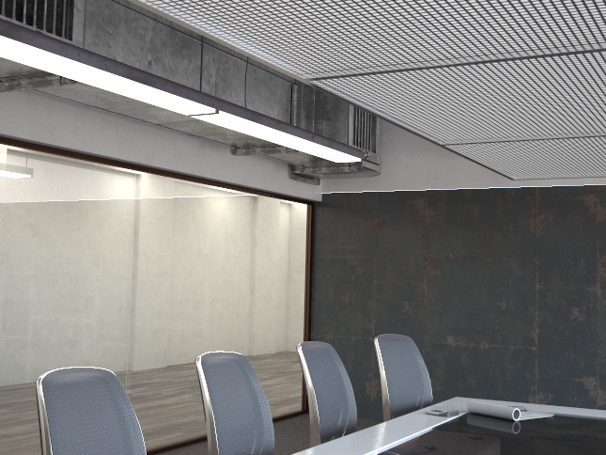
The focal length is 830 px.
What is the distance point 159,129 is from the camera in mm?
7071

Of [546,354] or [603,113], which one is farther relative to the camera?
[546,354]

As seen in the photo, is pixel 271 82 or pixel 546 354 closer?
pixel 271 82

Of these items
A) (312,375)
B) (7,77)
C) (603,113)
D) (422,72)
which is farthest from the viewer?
(7,77)

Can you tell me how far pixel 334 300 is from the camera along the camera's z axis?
31.3 ft

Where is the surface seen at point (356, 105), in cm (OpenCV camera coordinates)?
(24, -54, 370)

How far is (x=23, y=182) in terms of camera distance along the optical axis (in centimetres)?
592

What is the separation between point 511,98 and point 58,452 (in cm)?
228

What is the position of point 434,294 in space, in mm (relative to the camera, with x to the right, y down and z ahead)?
(1418, 724, 8969)

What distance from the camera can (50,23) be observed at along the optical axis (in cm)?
429

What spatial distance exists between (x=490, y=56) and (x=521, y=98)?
718 mm

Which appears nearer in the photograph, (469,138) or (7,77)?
(469,138)

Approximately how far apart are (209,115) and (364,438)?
202 cm

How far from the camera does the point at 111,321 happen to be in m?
6.72

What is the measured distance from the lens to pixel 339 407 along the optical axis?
4693 millimetres

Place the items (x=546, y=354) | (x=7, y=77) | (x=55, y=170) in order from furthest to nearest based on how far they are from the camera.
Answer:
(x=546, y=354) > (x=55, y=170) > (x=7, y=77)

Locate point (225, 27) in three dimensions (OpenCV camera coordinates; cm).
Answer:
(-25, -64, 268)

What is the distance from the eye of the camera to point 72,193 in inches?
250

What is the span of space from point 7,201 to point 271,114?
7.28 feet

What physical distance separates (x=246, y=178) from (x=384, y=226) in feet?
6.08

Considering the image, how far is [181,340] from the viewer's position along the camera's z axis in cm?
754

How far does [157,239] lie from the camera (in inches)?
285

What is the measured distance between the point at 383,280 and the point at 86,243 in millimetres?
3821
